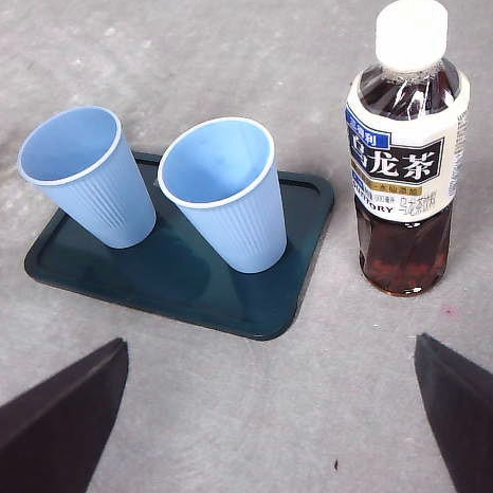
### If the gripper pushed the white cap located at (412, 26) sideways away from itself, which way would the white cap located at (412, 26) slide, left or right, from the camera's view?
right

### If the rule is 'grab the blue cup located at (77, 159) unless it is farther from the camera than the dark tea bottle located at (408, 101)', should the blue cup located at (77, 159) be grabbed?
no

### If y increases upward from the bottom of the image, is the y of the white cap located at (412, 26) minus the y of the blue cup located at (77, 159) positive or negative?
positive

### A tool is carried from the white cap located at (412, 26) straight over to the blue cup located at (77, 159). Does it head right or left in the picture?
left

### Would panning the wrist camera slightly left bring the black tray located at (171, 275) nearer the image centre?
yes

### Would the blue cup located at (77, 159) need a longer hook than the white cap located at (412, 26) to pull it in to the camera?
yes

